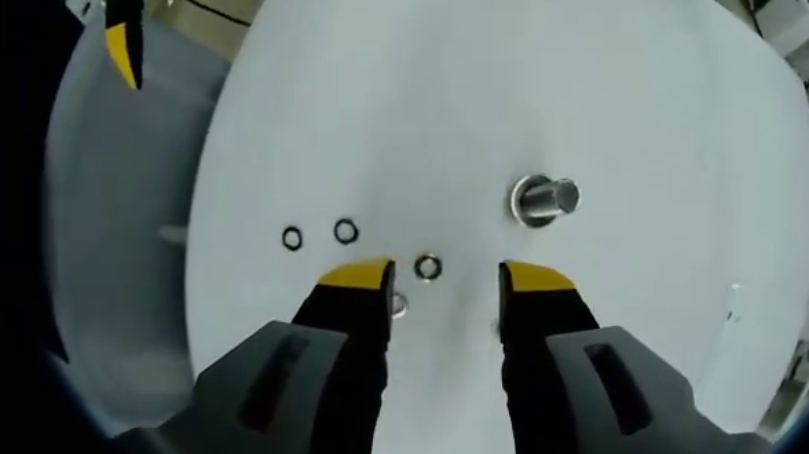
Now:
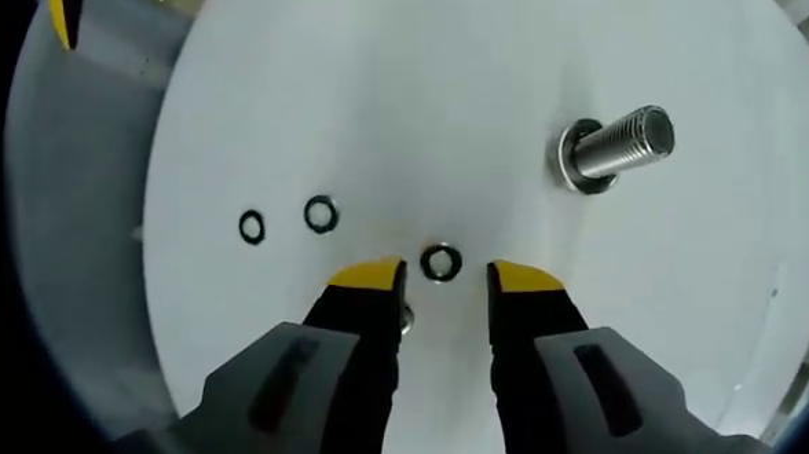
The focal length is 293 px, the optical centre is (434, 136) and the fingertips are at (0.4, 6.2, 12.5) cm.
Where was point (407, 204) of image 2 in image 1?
[407, 226]
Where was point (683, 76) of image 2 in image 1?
[637, 132]
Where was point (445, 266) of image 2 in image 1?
[430, 270]
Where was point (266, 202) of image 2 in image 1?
[303, 221]
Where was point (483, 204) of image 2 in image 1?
[458, 230]
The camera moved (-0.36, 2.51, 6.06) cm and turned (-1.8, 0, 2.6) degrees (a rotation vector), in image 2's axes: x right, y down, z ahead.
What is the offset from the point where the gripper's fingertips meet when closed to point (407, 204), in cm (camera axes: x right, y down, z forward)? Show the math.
Same point in image 1: (407, 226)
Lens distortion: too large to triangulate
Estimated depth ≈ 13.2 cm
Right of the camera = (x - centre x) × depth / focal length = (407 - 434) × 13.2 / 293 = -1.2 cm
Down from the camera = (y - centre y) × depth / focal length = (204 - 136) × 13.2 / 293 = 3.1 cm
From the fingertips = (right, down, depth) - fingertips = (-1.2, 3.1, 13.2) - (0.4, 6.2, 12.5) = (-1.6, -3.1, 0.7) cm
Is that point where the fingertips would close? no
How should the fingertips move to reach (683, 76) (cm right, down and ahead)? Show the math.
Same point in image 1: (637, 132)
Lens distortion: too large to triangulate
Estimated depth ≈ 15.1 cm
Right of the camera ≈ 17.9 cm
Down from the camera ≈ -4.4 cm
From the fingertips = (right, down, depth) - fingertips = (17.9, -4.4, 15.1) - (0.4, 6.2, 12.5) = (17.5, -10.6, 2.6) cm
Is that point where the fingertips would close? no
